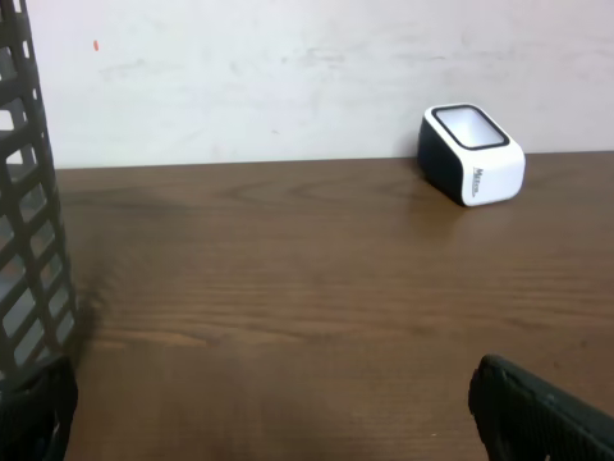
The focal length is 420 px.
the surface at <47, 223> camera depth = 225 mm
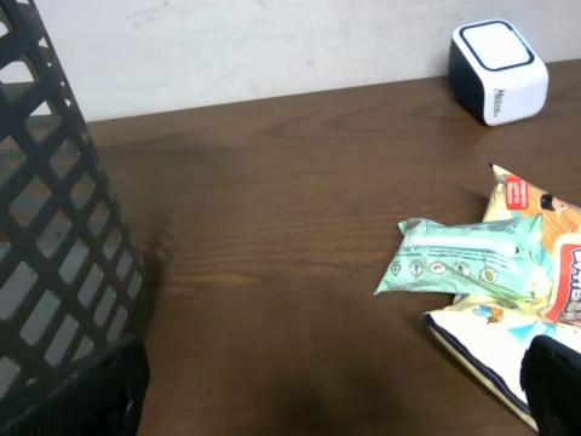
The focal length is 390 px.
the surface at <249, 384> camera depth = 287 mm
